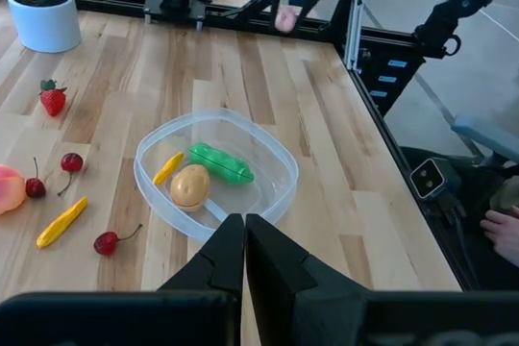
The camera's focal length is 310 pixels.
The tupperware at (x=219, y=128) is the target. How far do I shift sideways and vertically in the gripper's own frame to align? Left 0.013 m, down 0.037 m
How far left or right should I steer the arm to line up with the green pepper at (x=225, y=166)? Left 0.005 m
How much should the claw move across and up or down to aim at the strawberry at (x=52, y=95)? Left 0.241 m, up 0.015 m
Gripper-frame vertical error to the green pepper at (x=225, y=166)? Down 0.066 m
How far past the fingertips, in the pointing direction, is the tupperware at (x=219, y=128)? Approx. 0.370 m
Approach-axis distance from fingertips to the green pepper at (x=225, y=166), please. Approx. 0.271 m
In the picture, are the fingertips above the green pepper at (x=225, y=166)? No
